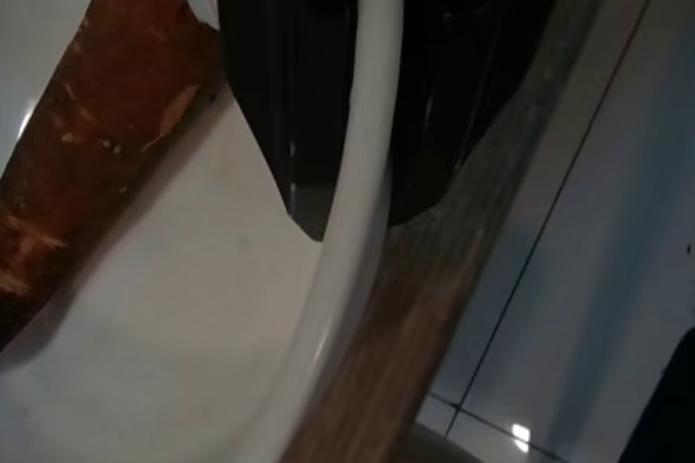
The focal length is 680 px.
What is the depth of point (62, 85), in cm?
12.0
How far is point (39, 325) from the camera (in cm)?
15.4
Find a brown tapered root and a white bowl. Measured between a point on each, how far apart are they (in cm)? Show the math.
Brown tapered root: pixel (72, 194), depth ≈ 13.0 cm
White bowl: pixel (89, 458), depth ≈ 13.6 cm
Gap across the image ≈ 5.2 cm
Depth gap = 13.6 − 13.0 = 0.6 cm
Total distance = √(gap across the image² + depth gap²) = √(5.2² + 0.6²) = 5.2 cm
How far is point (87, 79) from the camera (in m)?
0.12
